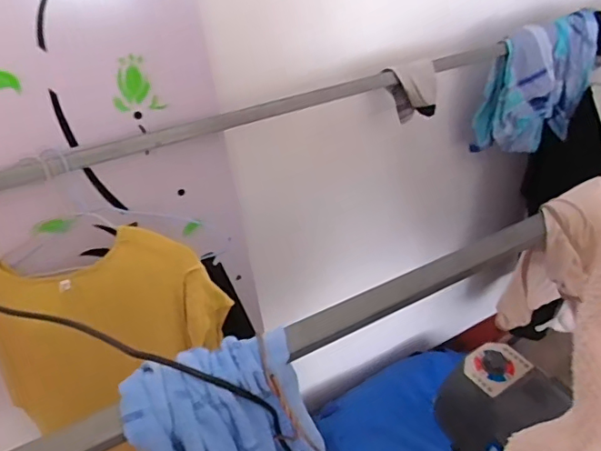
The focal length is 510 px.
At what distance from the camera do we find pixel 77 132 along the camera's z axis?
91.4cm

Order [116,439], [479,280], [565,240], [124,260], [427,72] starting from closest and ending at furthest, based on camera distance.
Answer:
[116,439], [565,240], [124,260], [427,72], [479,280]

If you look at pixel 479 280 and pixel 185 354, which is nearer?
pixel 185 354

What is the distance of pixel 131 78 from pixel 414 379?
1.066 metres

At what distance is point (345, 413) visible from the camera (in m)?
1.316

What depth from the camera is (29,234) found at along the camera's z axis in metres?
0.833

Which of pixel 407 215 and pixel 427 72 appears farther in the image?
pixel 407 215

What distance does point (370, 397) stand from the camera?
1.350 m

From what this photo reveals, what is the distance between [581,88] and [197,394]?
1.086 meters

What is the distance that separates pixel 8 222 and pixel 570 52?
1.123 metres

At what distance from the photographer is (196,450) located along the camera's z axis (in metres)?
0.404

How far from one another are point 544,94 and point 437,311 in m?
0.789

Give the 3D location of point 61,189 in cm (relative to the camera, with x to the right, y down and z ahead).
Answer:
(-36.7, -5.4, 82.5)

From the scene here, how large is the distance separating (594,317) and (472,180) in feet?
3.496

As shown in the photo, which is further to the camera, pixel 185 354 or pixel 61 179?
pixel 61 179

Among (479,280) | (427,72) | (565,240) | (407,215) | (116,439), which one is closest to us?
(116,439)

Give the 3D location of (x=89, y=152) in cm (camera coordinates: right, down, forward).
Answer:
(-30.5, -10.5, 77.7)

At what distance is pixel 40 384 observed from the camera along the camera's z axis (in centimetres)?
87.0

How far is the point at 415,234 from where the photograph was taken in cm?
138.2

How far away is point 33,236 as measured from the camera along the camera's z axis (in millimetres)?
835

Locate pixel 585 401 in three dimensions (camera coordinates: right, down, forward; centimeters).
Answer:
(20.6, 12.7, 35.0)

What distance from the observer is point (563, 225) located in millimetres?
535

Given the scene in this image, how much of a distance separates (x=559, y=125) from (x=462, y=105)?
9.34 inches
